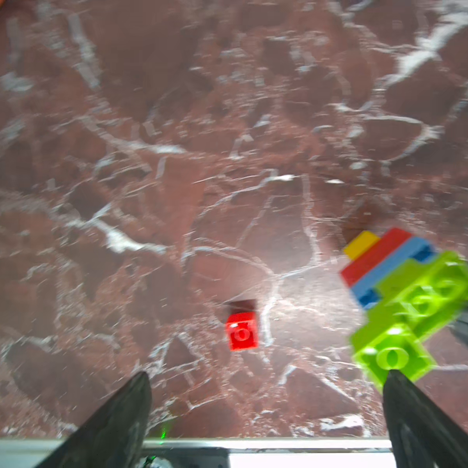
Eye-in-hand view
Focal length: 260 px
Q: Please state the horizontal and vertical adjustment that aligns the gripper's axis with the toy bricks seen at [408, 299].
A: right by 8.8 cm, then down by 2.0 cm
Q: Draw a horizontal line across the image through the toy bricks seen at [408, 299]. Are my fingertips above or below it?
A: below
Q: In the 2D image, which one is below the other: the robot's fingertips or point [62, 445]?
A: point [62, 445]
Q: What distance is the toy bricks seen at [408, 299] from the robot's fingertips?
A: 11.2 cm
